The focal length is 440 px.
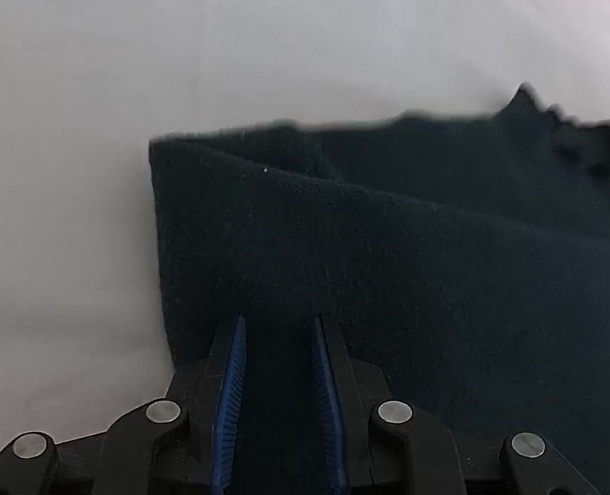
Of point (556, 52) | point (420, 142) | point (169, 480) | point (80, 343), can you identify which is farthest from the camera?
point (556, 52)

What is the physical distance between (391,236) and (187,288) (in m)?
0.072

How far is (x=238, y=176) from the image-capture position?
0.495ft

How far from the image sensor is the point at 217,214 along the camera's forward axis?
14.4 cm

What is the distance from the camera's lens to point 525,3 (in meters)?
0.381

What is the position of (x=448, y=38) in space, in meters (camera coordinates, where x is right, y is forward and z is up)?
(0.108, 0.288, 0.152)

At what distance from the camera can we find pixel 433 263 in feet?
0.509

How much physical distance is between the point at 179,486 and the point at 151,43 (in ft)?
0.736

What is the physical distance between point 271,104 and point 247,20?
0.077m

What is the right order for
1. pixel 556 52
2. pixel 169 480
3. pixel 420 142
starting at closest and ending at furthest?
pixel 169 480 < pixel 420 142 < pixel 556 52

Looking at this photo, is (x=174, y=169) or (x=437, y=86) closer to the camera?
(x=174, y=169)

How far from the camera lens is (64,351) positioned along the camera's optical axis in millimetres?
135

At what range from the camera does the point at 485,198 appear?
19.4 centimetres

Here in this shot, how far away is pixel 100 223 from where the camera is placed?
0.531 feet

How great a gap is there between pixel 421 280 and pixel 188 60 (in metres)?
0.165

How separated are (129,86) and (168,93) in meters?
0.021

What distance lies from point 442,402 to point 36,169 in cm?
18.5

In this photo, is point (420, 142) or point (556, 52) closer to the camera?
point (420, 142)

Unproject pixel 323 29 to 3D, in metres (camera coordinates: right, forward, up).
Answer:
(0.013, 0.255, 0.137)

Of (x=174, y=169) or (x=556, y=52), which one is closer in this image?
(x=174, y=169)

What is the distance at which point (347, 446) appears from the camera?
0.076 meters

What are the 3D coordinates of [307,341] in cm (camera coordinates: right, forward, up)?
(0.1, 13.2, -2.9)

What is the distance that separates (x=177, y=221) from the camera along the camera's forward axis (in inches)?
5.69
